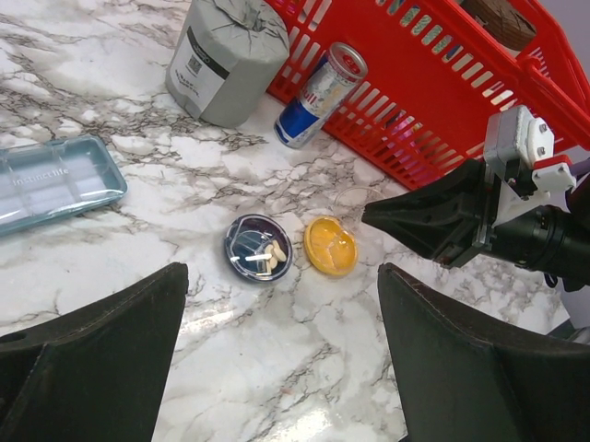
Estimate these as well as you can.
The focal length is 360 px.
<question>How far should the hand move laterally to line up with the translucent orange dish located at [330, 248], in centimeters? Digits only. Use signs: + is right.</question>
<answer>+5</answer>
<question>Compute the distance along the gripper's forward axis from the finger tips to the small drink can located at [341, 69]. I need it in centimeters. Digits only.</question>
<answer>29</answer>
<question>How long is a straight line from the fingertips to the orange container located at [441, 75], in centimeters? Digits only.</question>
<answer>37</answer>
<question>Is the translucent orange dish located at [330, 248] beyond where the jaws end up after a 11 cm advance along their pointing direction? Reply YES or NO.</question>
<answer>YES</answer>
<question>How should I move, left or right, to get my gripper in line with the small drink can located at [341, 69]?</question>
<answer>right</answer>
